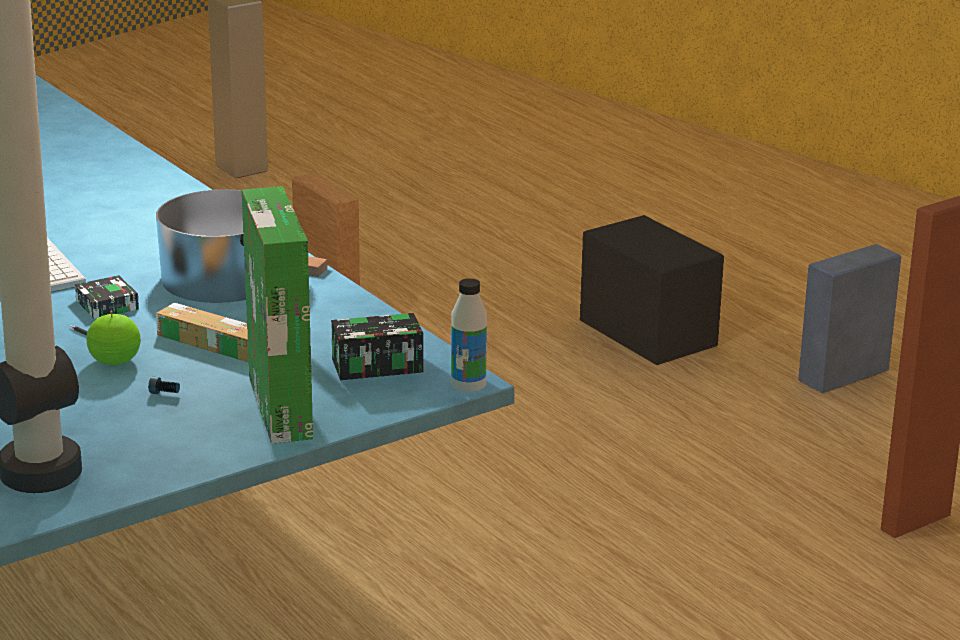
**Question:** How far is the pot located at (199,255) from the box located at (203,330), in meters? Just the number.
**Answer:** 0.18

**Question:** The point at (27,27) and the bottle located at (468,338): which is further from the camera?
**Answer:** bottle located at (468,338)

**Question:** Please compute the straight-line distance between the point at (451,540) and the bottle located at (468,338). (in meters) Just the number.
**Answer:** 1.23

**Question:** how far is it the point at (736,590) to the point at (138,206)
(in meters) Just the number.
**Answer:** 1.36

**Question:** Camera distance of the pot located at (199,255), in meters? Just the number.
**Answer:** 3.13

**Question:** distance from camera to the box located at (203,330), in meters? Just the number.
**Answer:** 3.00

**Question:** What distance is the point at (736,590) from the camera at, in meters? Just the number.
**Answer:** 3.87

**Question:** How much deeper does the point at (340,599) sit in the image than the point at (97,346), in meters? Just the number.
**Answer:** 0.90

